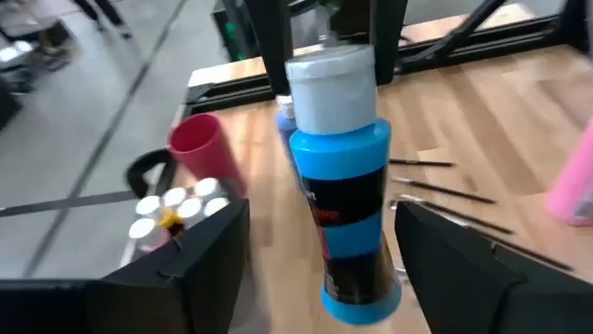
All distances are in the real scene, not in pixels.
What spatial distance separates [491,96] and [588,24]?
21.1 cm

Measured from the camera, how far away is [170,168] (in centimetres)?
57.1

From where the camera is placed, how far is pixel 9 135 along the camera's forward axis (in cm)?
264.4

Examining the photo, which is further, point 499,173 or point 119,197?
point 119,197

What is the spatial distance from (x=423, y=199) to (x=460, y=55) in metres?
0.334

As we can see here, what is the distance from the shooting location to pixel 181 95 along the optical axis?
97.47 inches

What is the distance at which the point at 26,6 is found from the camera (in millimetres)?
4205

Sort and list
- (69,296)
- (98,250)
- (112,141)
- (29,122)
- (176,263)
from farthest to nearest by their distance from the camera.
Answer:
1. (29,122)
2. (112,141)
3. (98,250)
4. (176,263)
5. (69,296)

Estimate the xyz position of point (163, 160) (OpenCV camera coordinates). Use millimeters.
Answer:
(-234, -12, 569)

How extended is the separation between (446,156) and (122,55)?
3.616 m

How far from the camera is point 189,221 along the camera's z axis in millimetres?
378

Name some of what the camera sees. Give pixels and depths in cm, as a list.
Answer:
- red cup (203, 149): 40.8 cm

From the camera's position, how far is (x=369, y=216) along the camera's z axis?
0.104 metres

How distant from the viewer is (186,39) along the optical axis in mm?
3185

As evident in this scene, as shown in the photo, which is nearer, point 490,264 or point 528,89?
point 490,264

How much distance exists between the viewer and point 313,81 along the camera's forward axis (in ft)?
0.292

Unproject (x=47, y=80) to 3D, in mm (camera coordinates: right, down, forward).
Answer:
(-2526, -878, 3241)

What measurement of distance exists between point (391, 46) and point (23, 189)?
8.936 feet
